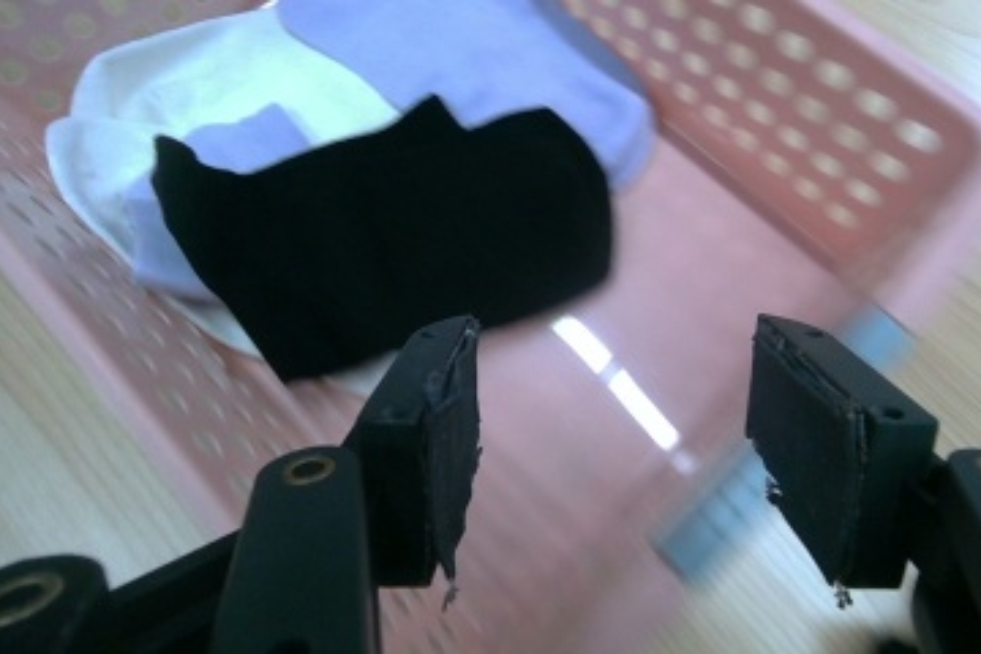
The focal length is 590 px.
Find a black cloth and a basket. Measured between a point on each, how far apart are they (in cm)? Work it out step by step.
Black cloth: pixel (429, 222), depth ≈ 21.9 cm
Basket: pixel (807, 211), depth ≈ 22.3 cm
Difference across the image ≈ 14.2 cm
Depth difference = 22.3 - 21.9 = 0.4 cm
Straight-line distance = √(difference across the image² + depth difference²) = √(14.2² + 0.4²) = 14.2 cm
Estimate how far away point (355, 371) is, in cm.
21.7
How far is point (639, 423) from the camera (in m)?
0.214
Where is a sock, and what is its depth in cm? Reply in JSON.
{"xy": [478, 53], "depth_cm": 25.3}
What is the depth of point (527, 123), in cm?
23.0
